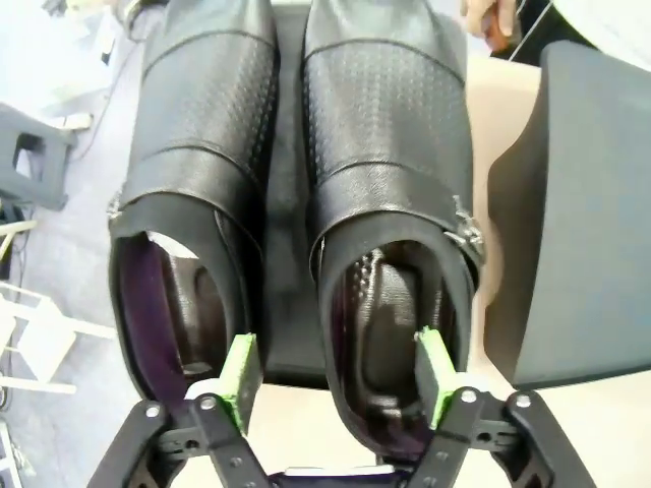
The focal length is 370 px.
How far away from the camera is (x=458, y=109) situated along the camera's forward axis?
0.169 m

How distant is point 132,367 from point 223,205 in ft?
0.334

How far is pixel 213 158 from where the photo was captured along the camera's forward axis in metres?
0.143

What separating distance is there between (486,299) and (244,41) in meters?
0.274

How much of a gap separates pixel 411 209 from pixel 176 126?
0.108 metres

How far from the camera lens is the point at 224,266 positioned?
5.60 inches

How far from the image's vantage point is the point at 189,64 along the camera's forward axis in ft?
0.542

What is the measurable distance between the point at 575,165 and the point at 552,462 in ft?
0.677

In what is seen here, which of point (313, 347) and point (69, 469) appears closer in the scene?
point (313, 347)

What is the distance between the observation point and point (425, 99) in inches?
6.25

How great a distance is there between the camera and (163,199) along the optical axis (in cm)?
13.2

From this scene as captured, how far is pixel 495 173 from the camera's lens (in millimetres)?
291

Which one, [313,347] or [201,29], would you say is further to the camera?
[313,347]

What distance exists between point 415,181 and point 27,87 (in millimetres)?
1926

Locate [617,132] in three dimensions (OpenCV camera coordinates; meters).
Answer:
(0.211, -0.083, 0.194)

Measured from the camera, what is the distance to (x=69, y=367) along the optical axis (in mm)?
1247

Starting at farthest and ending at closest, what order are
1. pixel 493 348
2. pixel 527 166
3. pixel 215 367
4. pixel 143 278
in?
1. pixel 493 348
2. pixel 527 166
3. pixel 215 367
4. pixel 143 278

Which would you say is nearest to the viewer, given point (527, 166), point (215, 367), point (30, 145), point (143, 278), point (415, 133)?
point (415, 133)

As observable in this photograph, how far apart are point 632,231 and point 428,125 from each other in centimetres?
19.9

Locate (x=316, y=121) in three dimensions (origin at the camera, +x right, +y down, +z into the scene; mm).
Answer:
(-4, -59, 164)

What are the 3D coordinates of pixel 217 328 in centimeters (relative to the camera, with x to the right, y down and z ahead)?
(-6.3, 4.7, 20.7)

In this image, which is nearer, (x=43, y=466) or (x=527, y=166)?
(x=527, y=166)

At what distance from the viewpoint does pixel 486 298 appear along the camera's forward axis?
30.1 centimetres
